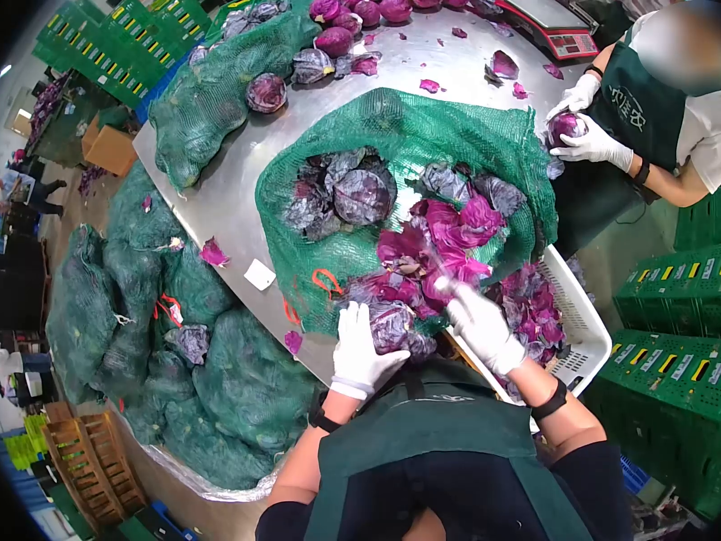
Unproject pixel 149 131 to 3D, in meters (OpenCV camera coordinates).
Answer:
(-0.851, -0.541, 0.755)

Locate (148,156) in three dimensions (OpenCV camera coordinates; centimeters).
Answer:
(-79.1, -41.2, 73.4)

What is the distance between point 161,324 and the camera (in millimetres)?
843

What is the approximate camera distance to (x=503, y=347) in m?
0.34

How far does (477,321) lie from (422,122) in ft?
1.33

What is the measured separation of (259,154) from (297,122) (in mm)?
132

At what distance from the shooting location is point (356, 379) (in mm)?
397

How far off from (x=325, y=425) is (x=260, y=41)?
87.1cm

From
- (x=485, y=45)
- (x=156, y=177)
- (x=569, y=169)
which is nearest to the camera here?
(x=569, y=169)

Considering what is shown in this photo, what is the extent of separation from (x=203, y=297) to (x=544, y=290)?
115.8 centimetres

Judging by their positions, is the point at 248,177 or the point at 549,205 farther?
the point at 248,177

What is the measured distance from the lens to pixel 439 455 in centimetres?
20.5

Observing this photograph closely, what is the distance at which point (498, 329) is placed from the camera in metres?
0.35

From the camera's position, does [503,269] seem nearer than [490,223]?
No

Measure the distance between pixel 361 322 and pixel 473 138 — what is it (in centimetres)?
40.1

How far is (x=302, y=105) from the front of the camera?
2.125 feet

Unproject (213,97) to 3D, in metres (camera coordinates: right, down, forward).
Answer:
(-0.387, -0.442, 0.537)

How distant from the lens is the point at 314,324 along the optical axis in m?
0.51

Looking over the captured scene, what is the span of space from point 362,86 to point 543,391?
77.6 cm

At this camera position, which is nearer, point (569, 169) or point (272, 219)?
point (272, 219)

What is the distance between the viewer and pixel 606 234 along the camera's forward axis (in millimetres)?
1083

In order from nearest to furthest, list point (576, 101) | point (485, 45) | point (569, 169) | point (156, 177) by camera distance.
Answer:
point (576, 101), point (569, 169), point (485, 45), point (156, 177)

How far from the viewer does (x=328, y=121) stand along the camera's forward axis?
49.4 centimetres
